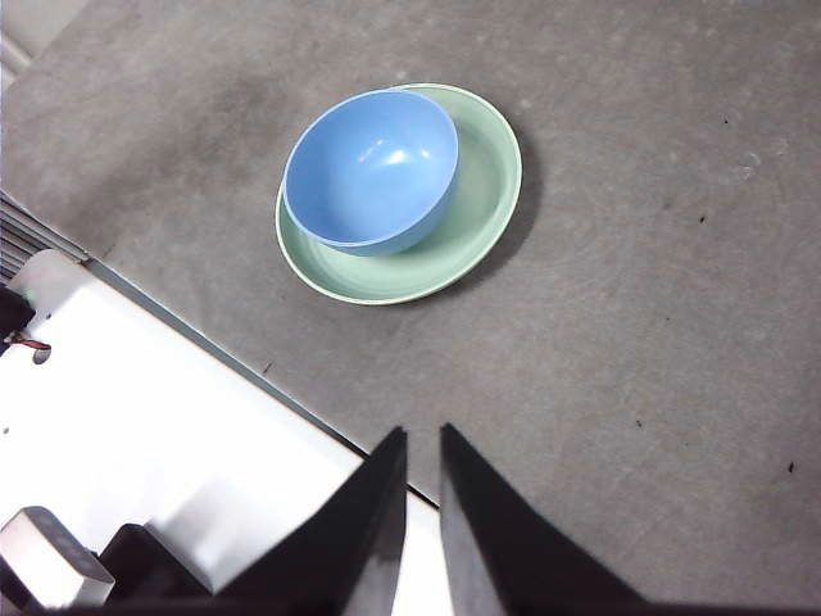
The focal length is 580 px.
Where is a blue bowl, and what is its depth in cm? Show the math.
Pixel: (372, 167)
Edges: (291, 152), (449, 187)
Size in the image = sqrt((449 - 291)^2 + (187 - 152)^2) = 162 px
Real size: about 12.1 cm
Distance = focal length * real size / size in the image = 580 * 12.1 / 162 = 43.3 cm
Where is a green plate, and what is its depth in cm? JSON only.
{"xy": [489, 173], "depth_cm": 44.3}
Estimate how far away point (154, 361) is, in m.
0.47
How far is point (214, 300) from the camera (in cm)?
48.1
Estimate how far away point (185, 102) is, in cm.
59.2
